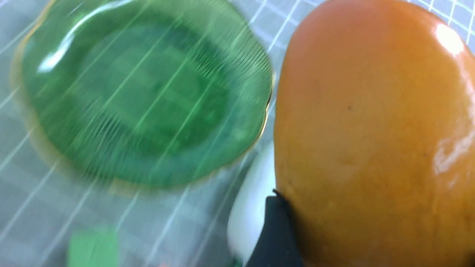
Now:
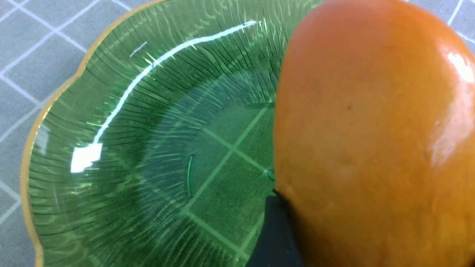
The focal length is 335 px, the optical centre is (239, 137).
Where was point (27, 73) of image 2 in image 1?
out of view
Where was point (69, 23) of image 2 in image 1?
out of view
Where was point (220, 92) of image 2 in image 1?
[127, 43]
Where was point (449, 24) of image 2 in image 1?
[270, 4]
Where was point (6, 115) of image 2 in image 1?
out of view
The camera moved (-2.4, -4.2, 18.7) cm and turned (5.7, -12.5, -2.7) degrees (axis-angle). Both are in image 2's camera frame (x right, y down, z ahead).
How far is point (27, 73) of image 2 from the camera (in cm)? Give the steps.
In image 1: out of view, so can't triangulate
Estimated depth ≈ 23.4 cm
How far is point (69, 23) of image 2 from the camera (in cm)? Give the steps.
In image 1: out of view, so can't triangulate
Estimated depth ≈ 25.9 cm
